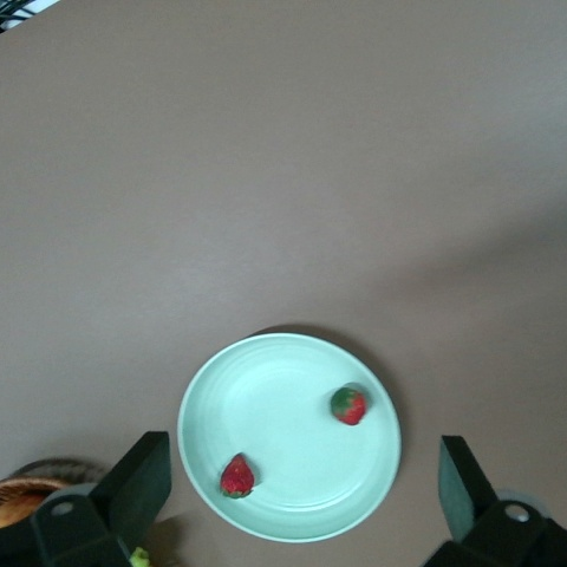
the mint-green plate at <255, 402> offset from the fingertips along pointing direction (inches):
9.9
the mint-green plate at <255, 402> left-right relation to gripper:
left
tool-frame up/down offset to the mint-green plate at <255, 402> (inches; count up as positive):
-2.5
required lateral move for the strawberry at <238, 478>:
left
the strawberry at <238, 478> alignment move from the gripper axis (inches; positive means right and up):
[-3.1, -5.2]
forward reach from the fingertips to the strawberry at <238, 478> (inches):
9.4
